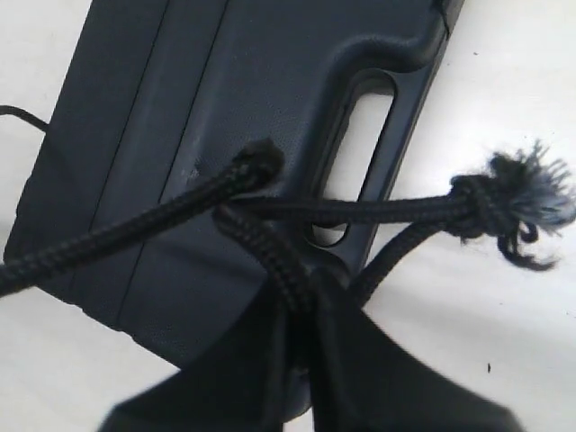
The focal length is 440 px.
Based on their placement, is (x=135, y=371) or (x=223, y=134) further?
(x=135, y=371)

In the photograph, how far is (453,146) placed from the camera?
258mm

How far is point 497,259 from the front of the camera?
24.5 cm

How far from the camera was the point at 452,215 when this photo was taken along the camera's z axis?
12.4 centimetres

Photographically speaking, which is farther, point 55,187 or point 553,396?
point 55,187

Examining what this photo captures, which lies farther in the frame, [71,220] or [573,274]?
[71,220]

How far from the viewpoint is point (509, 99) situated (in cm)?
25.0

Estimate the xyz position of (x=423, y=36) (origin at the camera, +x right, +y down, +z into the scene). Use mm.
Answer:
(65, -78, 215)

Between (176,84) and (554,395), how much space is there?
0.262 meters

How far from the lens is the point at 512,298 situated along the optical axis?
241mm

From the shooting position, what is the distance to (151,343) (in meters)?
0.243

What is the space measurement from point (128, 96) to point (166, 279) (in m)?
0.110

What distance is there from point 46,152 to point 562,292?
0.310 metres

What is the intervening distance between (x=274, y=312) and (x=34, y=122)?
359 mm

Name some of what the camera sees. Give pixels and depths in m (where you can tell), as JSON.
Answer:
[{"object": "case", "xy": [226, 81], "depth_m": 0.244}, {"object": "cord", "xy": [262, 238]}, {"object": "frayed knot", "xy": [504, 193]}]

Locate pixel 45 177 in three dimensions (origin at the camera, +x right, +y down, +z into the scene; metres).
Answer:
(-0.152, -0.013, 0.282)

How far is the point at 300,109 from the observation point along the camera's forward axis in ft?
0.751

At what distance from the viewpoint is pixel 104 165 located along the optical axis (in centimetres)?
26.6
